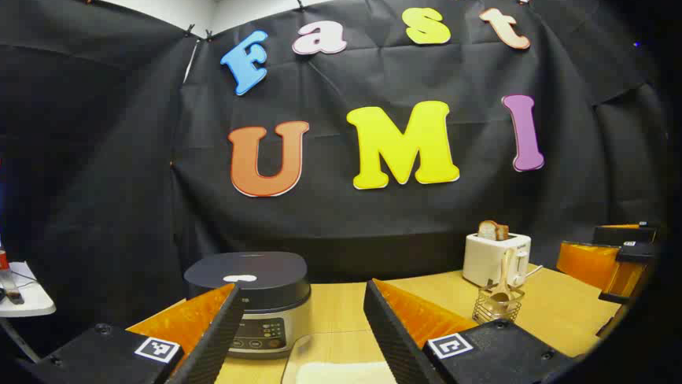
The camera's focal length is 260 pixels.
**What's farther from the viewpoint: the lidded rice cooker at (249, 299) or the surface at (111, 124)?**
The surface at (111, 124).

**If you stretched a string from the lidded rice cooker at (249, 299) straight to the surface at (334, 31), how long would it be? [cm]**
102.7 centimetres.

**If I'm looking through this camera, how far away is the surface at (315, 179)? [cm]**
77.6 centimetres.

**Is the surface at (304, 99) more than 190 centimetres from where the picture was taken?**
No.

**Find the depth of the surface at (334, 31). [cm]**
80.1 centimetres.

